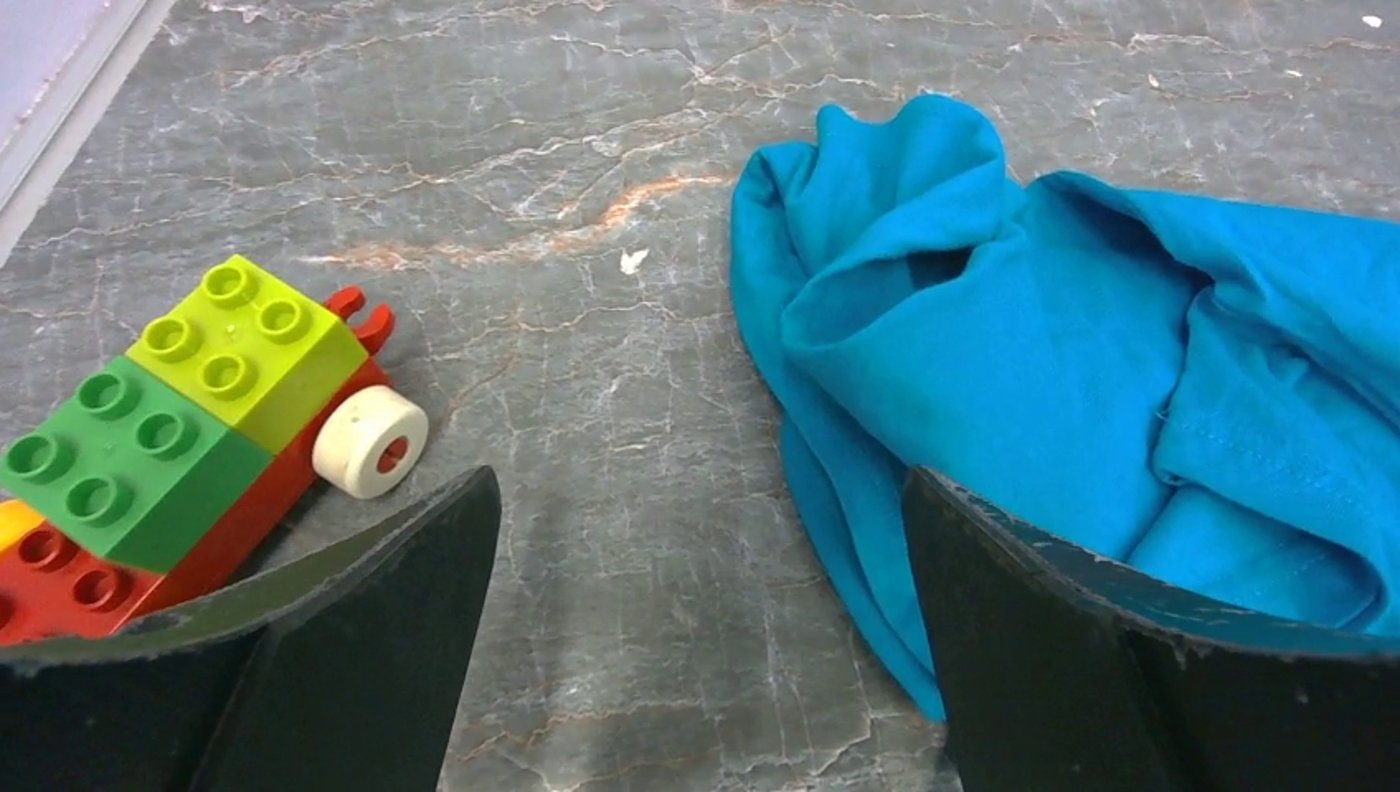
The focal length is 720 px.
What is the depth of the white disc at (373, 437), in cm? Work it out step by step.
Real span ≈ 2.6 cm
Opposite edges: (340, 487), (401, 396)
Span in pixels = √((401 - 340)² + (487 - 396)²) = 110 px
Distance = focal length × real span / span in pixels = 720 × 2.6 / 110 = 17.0 cm
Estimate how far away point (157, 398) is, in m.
0.15
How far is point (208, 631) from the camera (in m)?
0.07
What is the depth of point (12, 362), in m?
0.20
